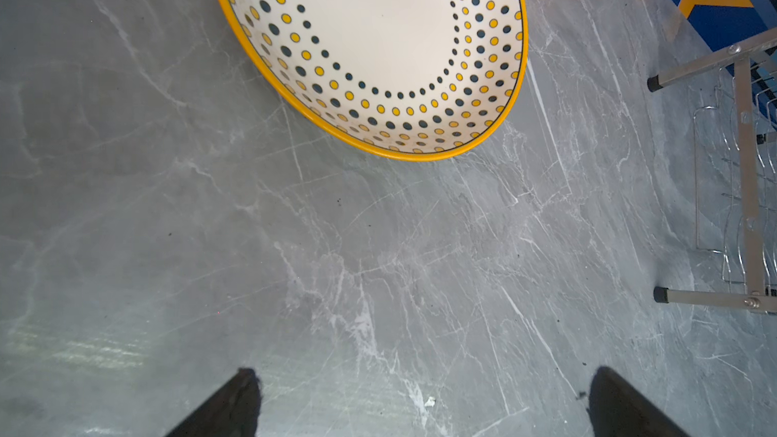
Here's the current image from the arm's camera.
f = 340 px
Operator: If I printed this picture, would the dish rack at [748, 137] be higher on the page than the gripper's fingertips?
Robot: yes
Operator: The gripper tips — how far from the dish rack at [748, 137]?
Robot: 39.5 cm
